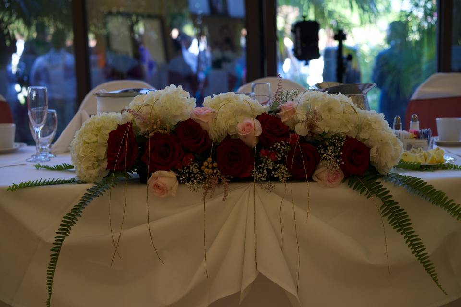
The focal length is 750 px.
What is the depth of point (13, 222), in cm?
176.7
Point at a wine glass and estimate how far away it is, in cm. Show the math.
Position in the image: (37, 117)
Opposite edges: (37, 86), (37, 161)
Apparent size = 161 - 86 = 75 px
Physical size ≈ 22.4 cm
Depth = focal length · physical size / apparent size = 750 · 22.4 / 75 = 224.0 cm
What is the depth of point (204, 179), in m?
1.673
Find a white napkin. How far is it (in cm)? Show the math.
Position in the image: (69, 133)
Opposite edges: (54, 154), (85, 111)
Apparent size = √((85 - 54)² + (154 - 111)²) = 53 px
Physical size ≈ 17.1 cm
Depth = focal length · physical size / apparent size = 750 · 17.1 / 53 = 242.0 cm
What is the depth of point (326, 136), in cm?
168.2
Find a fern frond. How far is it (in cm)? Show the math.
Position in the image: (395, 218)
Opposite edges: (363, 176), (446, 293)
Apparent size = √((446 - 363)² + (293 - 176)²) = 143 px
Physical size ≈ 31.4 cm
Depth = focal length · physical size / apparent size = 750 · 31.4 / 143 = 164.7 cm
